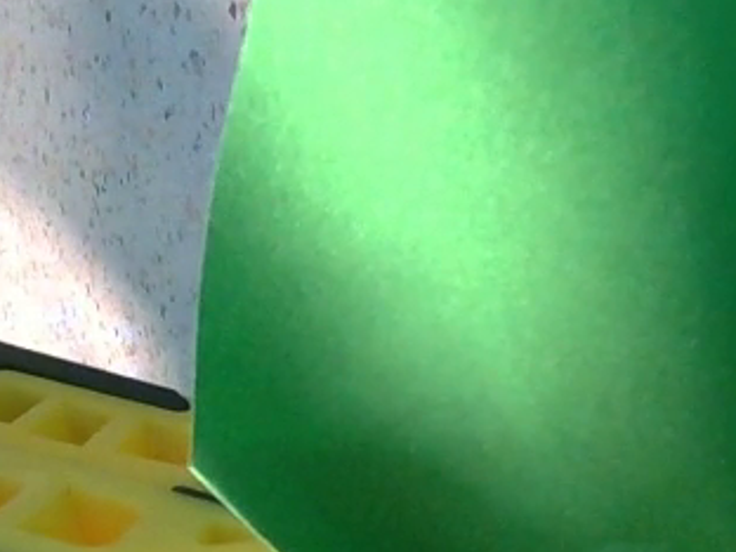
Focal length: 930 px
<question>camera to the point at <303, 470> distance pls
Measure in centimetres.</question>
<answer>8.4</answer>
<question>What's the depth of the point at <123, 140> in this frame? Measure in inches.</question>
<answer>7.6</answer>
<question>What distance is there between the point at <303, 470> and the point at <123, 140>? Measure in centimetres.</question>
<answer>12.4</answer>
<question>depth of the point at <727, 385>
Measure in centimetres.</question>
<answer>6.5</answer>
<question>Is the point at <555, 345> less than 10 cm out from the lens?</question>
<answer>yes</answer>
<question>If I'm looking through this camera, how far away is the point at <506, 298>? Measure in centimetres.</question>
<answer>7.1</answer>
